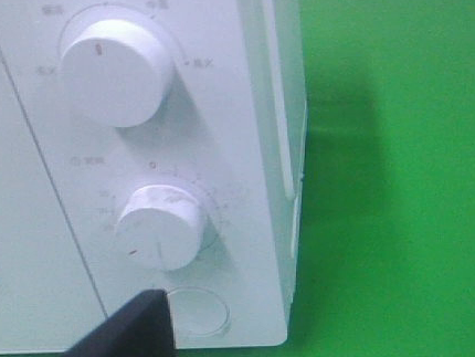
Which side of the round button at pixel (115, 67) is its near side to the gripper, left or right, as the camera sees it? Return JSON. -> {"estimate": "right"}
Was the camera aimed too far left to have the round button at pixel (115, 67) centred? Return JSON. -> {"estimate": "no"}
